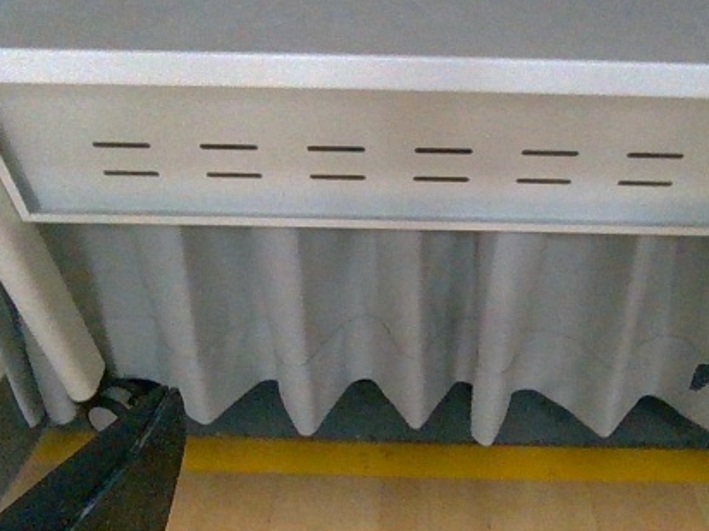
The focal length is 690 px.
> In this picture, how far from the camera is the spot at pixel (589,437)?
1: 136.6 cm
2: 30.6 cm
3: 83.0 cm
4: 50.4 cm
3
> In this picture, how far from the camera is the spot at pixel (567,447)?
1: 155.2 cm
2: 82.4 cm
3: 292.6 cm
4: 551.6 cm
2
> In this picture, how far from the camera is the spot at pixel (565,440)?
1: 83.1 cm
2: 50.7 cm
1
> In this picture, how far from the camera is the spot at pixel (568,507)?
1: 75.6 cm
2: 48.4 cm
1
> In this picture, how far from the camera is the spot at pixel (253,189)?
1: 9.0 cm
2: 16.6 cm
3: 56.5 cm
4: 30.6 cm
3
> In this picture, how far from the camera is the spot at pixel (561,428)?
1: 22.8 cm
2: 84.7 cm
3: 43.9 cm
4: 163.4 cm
2
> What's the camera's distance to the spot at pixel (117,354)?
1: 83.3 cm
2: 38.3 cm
1
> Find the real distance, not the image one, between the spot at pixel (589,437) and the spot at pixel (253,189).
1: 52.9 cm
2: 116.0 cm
1
